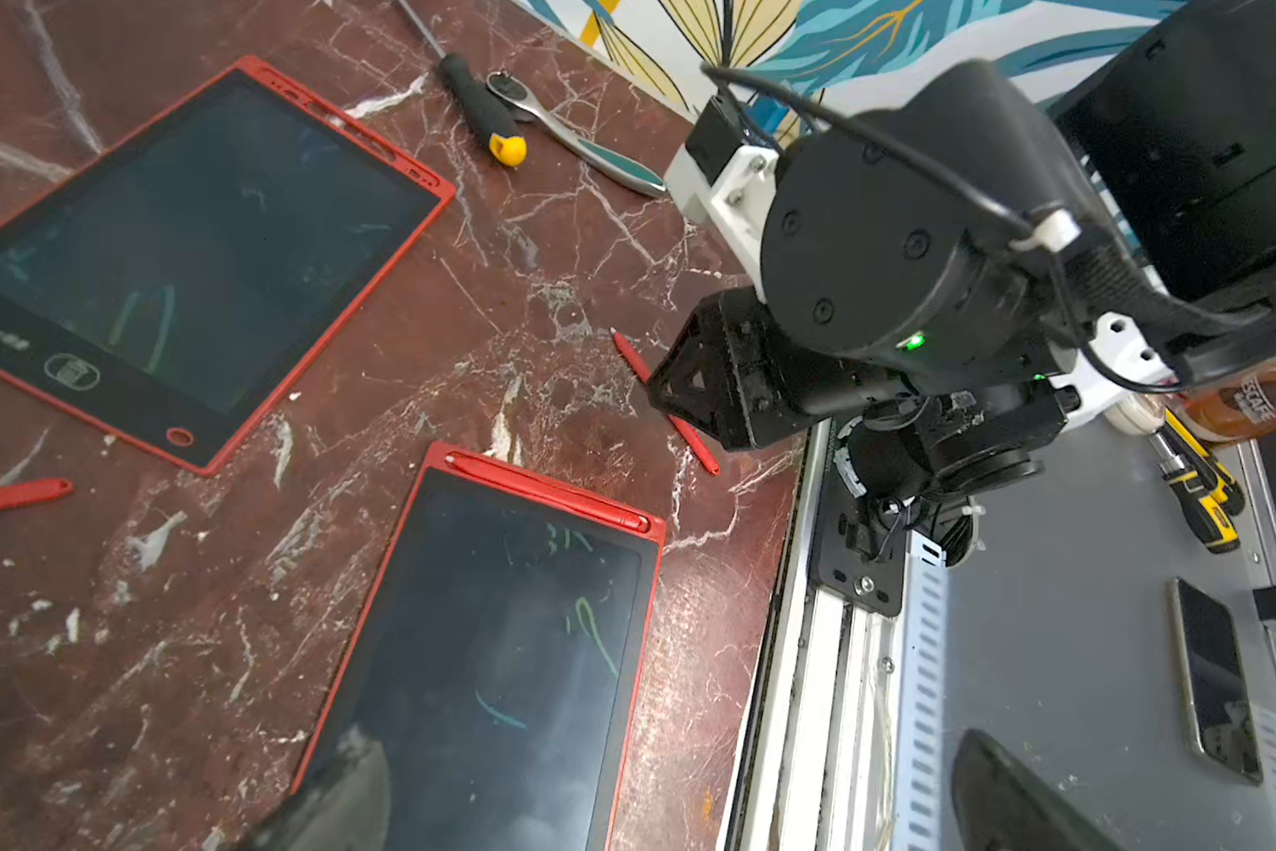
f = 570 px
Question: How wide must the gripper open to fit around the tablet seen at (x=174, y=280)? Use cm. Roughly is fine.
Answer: 15 cm

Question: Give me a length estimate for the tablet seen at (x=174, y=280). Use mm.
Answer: 227 mm

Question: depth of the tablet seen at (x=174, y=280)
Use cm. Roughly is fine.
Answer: 30 cm

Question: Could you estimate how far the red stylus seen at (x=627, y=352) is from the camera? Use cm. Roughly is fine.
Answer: 39 cm

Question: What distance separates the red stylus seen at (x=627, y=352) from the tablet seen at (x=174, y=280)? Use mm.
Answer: 249 mm

